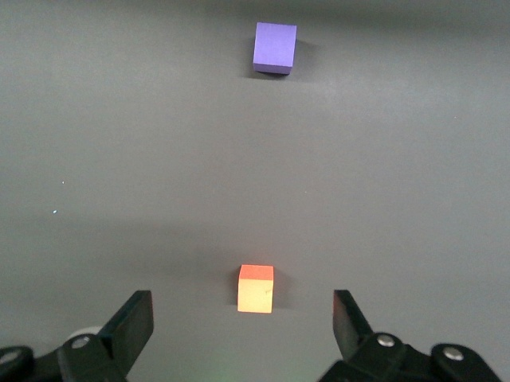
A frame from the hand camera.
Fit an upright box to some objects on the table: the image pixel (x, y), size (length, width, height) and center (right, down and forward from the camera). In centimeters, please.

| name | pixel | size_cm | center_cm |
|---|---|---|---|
| orange and yellow cube | [255, 283] | [6.8, 5.9, 6.0] | [0.2, 17.5, 56.4] |

